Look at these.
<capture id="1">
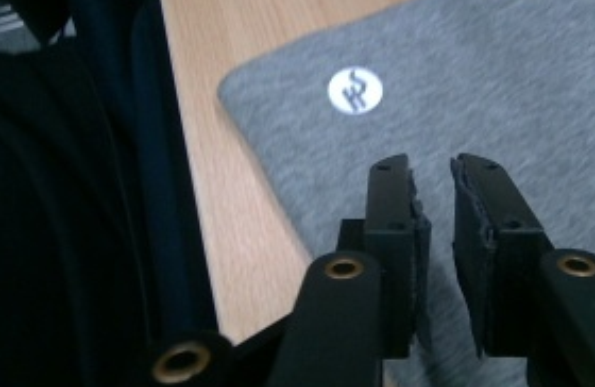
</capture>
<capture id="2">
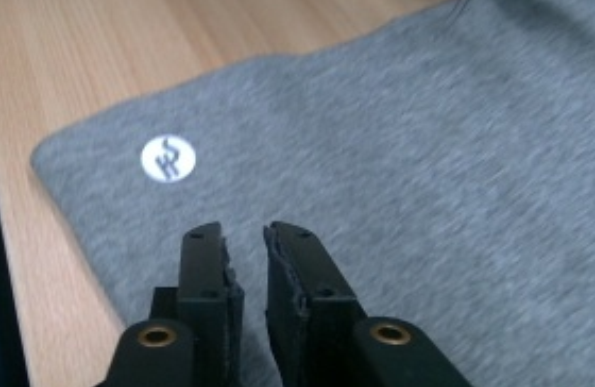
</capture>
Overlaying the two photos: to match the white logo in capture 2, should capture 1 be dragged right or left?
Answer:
left
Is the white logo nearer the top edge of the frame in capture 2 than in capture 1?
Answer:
no
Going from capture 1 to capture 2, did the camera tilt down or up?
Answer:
up
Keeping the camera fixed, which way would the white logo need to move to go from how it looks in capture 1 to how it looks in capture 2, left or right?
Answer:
left
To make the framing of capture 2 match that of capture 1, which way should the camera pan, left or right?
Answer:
left
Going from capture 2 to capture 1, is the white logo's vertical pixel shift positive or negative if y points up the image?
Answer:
positive
